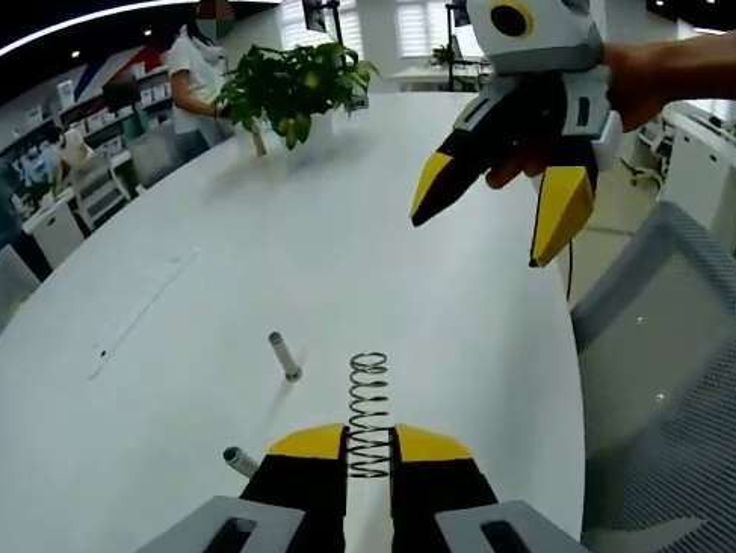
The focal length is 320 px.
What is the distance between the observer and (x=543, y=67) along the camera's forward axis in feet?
0.472

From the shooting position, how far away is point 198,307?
391mm

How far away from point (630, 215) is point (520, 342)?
245.3 cm

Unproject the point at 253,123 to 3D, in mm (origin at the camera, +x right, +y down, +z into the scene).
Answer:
(-321, -427, 776)

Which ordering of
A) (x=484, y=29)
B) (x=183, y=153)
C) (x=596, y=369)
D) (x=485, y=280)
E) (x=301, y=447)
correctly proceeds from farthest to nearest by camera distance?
(x=183, y=153) > (x=485, y=280) > (x=596, y=369) > (x=484, y=29) > (x=301, y=447)

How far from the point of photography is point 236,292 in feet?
1.329

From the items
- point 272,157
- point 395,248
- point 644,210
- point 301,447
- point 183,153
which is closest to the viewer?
point 301,447

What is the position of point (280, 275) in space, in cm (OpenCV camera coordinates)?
(-11.8, -0.1, 42.0)

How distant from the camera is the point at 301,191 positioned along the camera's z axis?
632 millimetres

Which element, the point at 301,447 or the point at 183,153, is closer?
the point at 301,447

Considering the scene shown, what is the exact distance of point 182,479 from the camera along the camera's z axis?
21.0 centimetres

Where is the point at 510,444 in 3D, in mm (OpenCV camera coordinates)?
(113, 135, 212)

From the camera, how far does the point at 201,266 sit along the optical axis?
46.9 cm

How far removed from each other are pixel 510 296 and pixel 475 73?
3.235 meters

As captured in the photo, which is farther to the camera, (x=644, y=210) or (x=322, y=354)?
(x=644, y=210)

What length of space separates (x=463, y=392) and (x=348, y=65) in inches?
28.07

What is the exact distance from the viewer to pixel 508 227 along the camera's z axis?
44.3 cm

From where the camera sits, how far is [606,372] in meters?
0.244

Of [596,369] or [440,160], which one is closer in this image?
[440,160]

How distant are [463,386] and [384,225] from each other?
287mm

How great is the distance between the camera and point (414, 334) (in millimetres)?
316

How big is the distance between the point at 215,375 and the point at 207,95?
4.421 feet

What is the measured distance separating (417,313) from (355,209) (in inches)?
10.38
